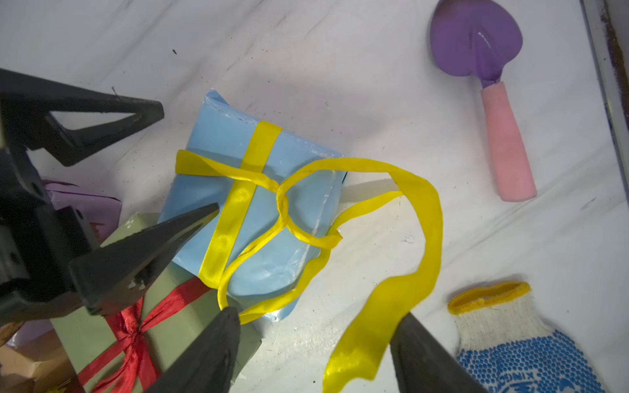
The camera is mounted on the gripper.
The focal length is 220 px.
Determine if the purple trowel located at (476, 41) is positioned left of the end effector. no
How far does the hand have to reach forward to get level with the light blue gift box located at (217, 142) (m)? 0.12 m
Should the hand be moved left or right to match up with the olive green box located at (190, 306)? left
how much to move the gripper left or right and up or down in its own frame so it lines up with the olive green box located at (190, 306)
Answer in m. left: 0.11 m / down: 0.08 m
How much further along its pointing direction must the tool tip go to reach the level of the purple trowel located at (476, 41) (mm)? 180 mm
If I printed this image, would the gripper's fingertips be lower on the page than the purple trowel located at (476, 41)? yes
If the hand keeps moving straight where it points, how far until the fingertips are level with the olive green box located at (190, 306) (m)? 0.07 m
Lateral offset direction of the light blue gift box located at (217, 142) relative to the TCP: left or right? left
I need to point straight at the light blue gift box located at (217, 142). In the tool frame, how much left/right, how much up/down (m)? left: 0.08 m / up: 0.04 m
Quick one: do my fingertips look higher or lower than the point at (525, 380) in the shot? higher
